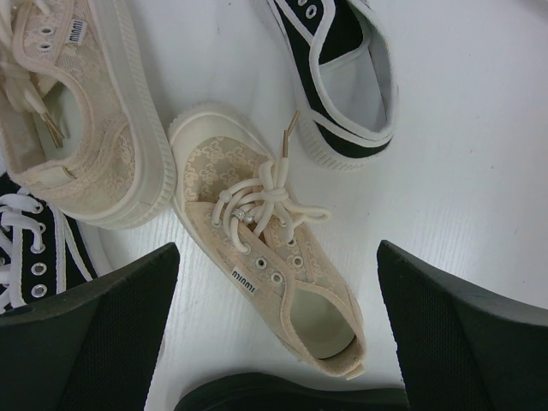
Would a leftward swipe starting at the black shoe at (252, 391), as seen by the camera, head toward the black-trimmed shoe at (345, 87)?
(A) yes (B) no
-> B
Tearing strips off a print of this image starting at its top, which of the beige shoe at (235, 205) or the black-trimmed shoe at (345, 87) is torn away first?
(A) the beige shoe (B) the black-trimmed shoe
-> B
A curtain drawn across the picture starting from the left side would cover which first, the black-trimmed shoe at (345, 87) or the beige shoe at (235, 205)?
(A) the beige shoe (B) the black-trimmed shoe
-> A
